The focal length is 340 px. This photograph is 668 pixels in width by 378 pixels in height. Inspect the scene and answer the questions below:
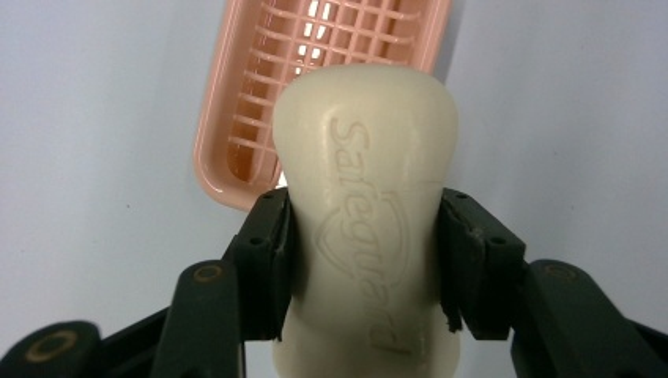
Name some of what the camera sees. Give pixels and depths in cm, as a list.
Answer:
- white table (87, 118): 18.4 cm
- slatted pink soap dish (237, 118): 15.2 cm

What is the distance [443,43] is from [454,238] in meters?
0.109

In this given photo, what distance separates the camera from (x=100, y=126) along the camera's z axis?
18.3 cm

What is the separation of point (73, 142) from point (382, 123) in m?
0.188

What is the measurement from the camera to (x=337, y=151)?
80 mm

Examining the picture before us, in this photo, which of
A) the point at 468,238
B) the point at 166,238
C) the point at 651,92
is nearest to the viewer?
the point at 468,238

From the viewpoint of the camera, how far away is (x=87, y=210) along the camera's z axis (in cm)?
18.8

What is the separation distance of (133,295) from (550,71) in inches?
9.35

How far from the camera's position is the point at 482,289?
71mm

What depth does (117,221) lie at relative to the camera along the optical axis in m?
0.186

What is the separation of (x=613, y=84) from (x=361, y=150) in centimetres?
13.7

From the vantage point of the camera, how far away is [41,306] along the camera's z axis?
0.197m

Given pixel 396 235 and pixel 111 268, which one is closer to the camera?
pixel 396 235

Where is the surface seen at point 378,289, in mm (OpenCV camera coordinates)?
(11, 24, 82)

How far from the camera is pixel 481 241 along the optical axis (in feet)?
0.233

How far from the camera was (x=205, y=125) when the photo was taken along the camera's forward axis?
14.2cm

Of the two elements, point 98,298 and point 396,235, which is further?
point 98,298

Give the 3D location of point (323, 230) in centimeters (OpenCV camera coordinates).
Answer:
(-0.3, 1.0, 8.3)
